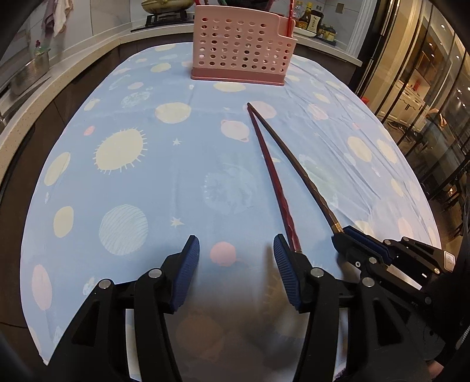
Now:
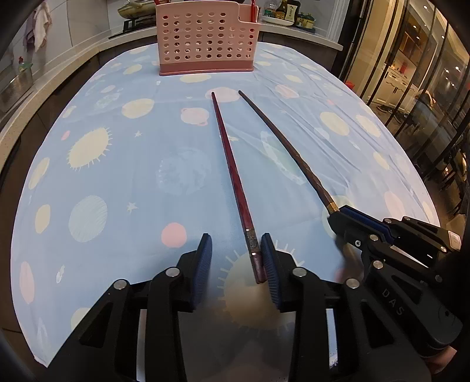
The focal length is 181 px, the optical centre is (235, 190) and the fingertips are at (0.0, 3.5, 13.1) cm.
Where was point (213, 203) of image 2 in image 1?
[262, 225]
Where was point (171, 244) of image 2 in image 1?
[220, 263]
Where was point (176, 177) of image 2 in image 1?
[223, 194]
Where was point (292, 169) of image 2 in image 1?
[326, 195]
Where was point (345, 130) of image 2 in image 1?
[368, 156]
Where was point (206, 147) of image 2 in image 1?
[249, 165]
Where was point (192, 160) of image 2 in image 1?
[238, 179]
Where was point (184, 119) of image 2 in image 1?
[224, 132]
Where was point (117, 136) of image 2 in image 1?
[153, 141]
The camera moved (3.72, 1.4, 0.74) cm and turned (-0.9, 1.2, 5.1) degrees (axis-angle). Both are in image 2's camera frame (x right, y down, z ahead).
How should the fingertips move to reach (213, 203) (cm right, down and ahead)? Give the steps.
Match in image 1: (262, 225)
Lens distortion: small
With the camera's turn undone = (262, 225) rotated by (0.9, -1.2, -5.1) degrees = (261, 220)
Parallax in x = 261 - 213 = 48 px
Pixels from centre = 261 - 235 = 26 px
Depth = (focal length · move right - pixels from centre · move ahead) / parallax = (181 · 3.72 - 26 · 0.74) / 48 = (673.32 - 19.24) / 48 = 654.08 / 48 = 13.6 cm
Right of the camera = (x - centre x) · depth / focal length = (213 - 235) · 13.6 / 181 = -1.7 cm
Down from the camera = (y - centre y) · depth / focal length = (203 - 190) · 13.6 / 181 = 1.0 cm
Offset = (right, down, depth) - fingertips = (-1.7, 1.0, 13.6) - (0.0, 3.5, 13.1) = (-1.7, -2.5, 0.5) cm
Between the fingers? no
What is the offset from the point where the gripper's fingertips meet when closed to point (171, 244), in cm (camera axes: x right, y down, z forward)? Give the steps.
Match in image 1: (220, 263)
Lens distortion: too large to triangulate
Estimated depth ≈ 12.0 cm
Right of the camera ≈ -4.6 cm
Down from the camera ≈ 3.8 cm
Offset = (right, down, depth) - fingertips = (-4.6, 3.8, 12.0) - (0.0, 3.5, 13.1) = (-4.6, 0.3, -1.1) cm
Between the fingers? maybe
